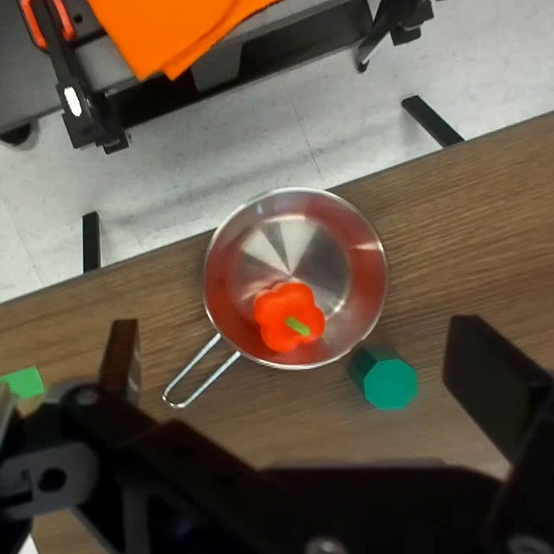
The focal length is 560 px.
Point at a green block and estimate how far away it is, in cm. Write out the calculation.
Position in the image: (390, 384)
Edge pixels: (354, 354), (410, 401)
Span in the image = √((410 − 354)² + (401 − 354)²) = 73 px
Real span ≈ 5.5 cm
Distance from the camera = focal length × real span / span in the image = 560 × 5.5 / 73 = 42.2 cm
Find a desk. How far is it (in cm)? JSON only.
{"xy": [508, 222], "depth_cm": 44.0}
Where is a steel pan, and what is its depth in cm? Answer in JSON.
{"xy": [318, 258], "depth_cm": 44.8}
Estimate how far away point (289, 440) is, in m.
0.476
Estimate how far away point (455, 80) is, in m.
1.119
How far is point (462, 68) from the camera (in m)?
1.115
